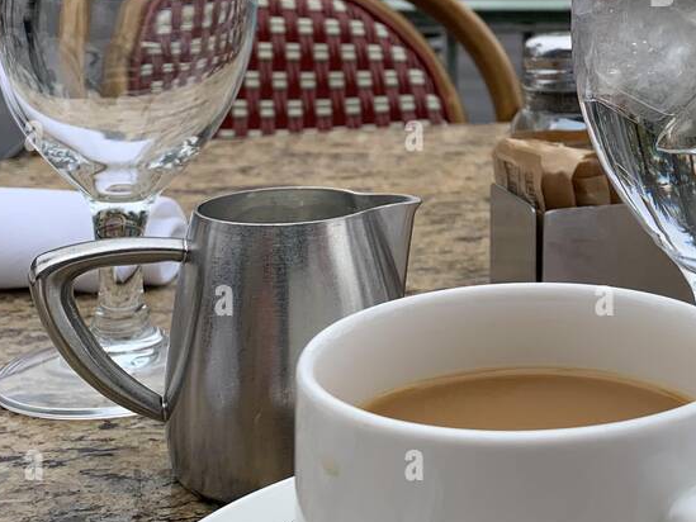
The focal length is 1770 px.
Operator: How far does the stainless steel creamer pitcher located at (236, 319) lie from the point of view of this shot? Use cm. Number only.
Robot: 42.6
